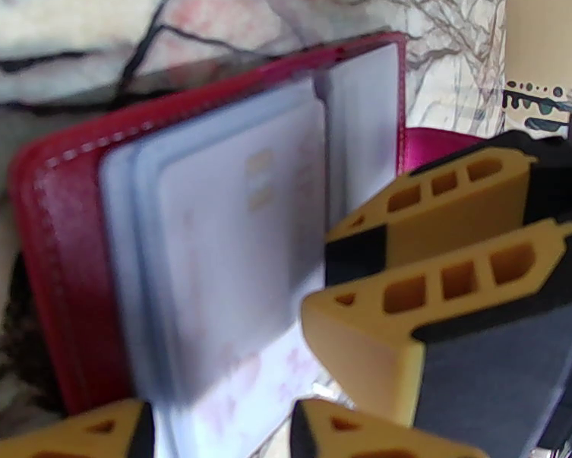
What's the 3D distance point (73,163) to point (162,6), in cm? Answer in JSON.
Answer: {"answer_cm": 3.3}
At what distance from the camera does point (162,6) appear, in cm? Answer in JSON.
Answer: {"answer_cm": 7.9}
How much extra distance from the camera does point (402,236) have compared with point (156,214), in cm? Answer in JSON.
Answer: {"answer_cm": 5.0}
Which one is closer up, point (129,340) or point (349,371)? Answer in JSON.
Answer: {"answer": "point (129,340)"}
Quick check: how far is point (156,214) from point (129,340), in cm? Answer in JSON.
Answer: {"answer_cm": 2.3}
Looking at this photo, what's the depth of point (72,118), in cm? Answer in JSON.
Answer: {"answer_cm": 7.0}
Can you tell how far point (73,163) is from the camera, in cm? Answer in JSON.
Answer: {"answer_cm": 6.6}
